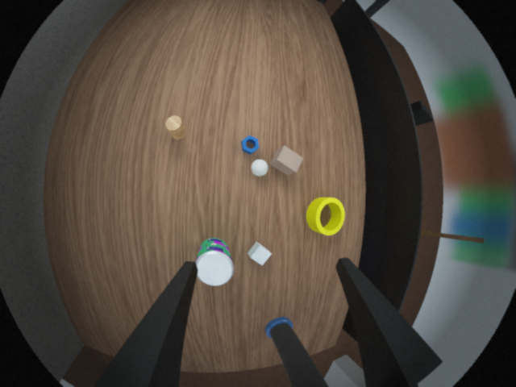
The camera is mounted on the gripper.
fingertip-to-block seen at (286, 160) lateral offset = 6.2 cm right
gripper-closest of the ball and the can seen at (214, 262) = the can
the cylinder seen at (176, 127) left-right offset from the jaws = 17.8 cm left
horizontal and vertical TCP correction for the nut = 1.6 cm left, 3.6 cm up
